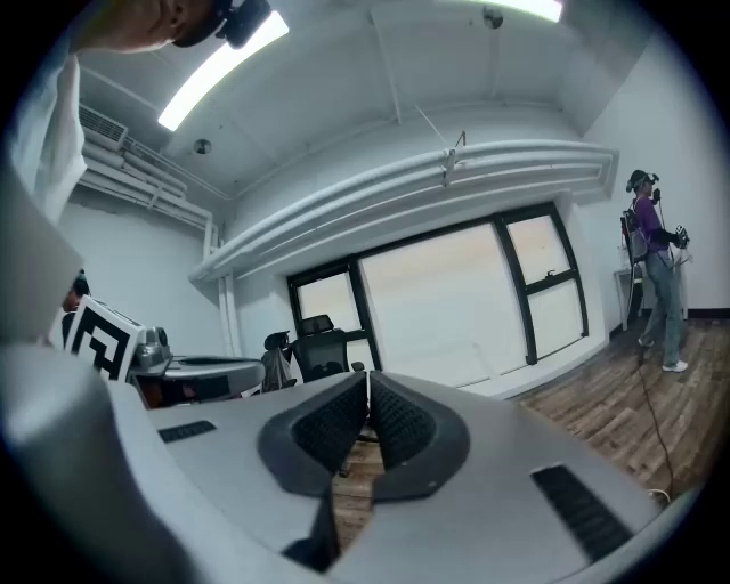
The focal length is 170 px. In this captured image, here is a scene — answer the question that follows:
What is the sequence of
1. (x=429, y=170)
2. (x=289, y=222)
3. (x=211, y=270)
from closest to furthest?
(x=429, y=170) → (x=289, y=222) → (x=211, y=270)

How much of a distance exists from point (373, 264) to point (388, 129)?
65.68 inches

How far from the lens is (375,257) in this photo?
6.531ft

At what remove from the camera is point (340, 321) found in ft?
6.608

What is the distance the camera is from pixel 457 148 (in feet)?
3.104

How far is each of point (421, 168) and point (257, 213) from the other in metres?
2.087

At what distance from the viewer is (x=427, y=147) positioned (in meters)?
1.482

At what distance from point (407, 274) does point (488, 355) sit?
4.209ft

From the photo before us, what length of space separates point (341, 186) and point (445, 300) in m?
1.487

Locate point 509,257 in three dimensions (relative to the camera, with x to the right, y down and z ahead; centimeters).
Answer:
(154.8, -33.6, 154.1)

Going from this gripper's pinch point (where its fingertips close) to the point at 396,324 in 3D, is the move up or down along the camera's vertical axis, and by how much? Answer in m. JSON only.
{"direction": "down", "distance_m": 0.353}

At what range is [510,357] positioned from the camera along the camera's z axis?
1503 millimetres

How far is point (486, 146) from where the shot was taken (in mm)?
905

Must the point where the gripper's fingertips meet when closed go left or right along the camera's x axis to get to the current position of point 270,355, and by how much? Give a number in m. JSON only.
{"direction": "left", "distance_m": 0.877}

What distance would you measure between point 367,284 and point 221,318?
1.984 meters

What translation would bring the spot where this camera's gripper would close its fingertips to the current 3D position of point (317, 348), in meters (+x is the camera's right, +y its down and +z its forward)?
(-0.463, 0.525, 1.448)

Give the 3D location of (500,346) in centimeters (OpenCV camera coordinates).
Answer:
(145.7, 63.7, 155.1)

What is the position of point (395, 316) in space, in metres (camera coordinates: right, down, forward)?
(0.315, 0.318, 1.880)

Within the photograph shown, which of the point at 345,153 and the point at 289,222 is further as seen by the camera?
the point at 345,153

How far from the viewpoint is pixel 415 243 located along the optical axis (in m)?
1.880

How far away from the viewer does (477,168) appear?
112.1 centimetres

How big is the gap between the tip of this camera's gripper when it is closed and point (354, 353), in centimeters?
197.4

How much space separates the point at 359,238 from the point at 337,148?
126.0 centimetres

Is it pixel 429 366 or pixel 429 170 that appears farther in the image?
pixel 429 366

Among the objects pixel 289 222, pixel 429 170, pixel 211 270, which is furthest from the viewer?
pixel 211 270

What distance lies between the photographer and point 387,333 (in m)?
1.888

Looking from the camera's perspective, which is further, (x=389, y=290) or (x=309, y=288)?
(x=309, y=288)
